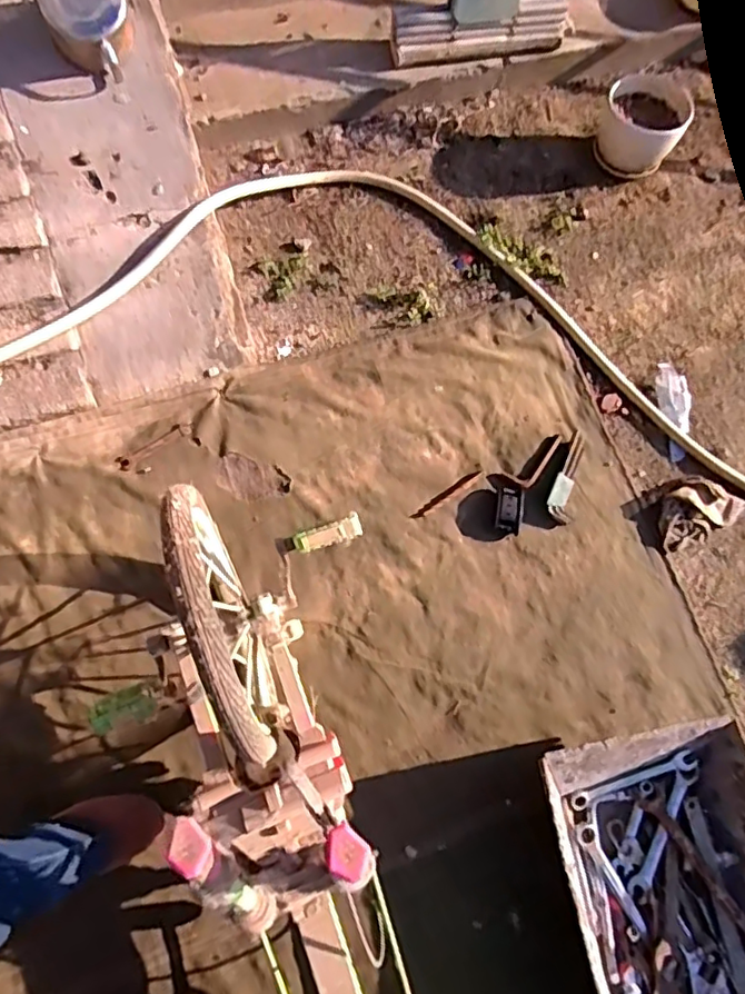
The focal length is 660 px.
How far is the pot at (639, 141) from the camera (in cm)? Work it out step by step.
Endpoints: (641, 72), (641, 178)
True size ≈ 20.8 cm
Apparent size = 178 - 72 = 106 px
Distance from the camera = focal length × true size / apparent size = 660 × 20.8 / 106 = 129.5 cm
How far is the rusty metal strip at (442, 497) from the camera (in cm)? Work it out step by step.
Endpoints: (410, 519), (482, 470)
True size ≈ 15.0 cm
Apparent size = √((482 - 410)² + (519 - 470)²) = 87 px
Distance from the camera = focal length × true size / apparent size = 660 × 15.0 / 87 = 113.8 cm
